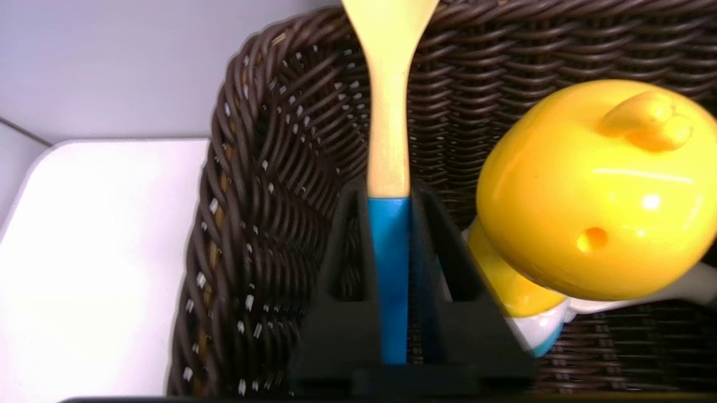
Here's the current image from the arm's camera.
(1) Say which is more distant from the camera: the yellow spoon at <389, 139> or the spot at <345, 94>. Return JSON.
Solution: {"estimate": "spot at <345, 94>"}
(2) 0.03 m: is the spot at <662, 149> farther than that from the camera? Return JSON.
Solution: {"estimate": true}
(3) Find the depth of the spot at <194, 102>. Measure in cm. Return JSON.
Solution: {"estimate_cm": 21.7}
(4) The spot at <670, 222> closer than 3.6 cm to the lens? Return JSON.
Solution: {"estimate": false}
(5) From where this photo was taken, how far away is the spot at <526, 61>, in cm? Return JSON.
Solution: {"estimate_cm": 13.5}
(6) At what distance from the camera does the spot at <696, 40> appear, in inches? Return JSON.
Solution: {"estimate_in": 4.8}
